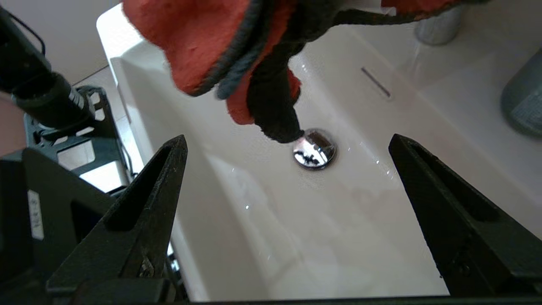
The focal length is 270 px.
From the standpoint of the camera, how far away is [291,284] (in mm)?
360

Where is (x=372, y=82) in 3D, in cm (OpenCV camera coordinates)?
(13.7, -9.7, 37.1)

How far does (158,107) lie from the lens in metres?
0.45

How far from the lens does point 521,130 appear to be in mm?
252

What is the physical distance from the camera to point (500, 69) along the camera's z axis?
0.29m

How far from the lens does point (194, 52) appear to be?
0.284 feet

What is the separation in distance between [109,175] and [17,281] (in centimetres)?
28.9

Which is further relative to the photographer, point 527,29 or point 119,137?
point 119,137

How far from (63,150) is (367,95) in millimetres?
526

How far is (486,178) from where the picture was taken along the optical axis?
0.27 meters

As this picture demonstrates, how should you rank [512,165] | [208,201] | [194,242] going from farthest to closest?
[208,201] → [194,242] → [512,165]

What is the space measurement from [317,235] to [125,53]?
43.1 cm

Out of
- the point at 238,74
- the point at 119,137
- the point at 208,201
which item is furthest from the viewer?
the point at 119,137

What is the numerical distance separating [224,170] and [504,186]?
36.7 cm

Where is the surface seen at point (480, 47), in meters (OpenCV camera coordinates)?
(0.235, -0.119, 0.305)

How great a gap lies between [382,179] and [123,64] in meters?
0.45

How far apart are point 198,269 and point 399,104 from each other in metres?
0.30

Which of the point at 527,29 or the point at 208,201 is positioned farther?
the point at 208,201

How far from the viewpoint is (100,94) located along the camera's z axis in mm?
552

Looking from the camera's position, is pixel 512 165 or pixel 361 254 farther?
pixel 361 254

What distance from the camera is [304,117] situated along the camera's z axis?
0.48m

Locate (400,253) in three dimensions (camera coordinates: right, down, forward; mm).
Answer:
(160, 124, 338)

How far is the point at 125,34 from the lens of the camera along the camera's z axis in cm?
56.6
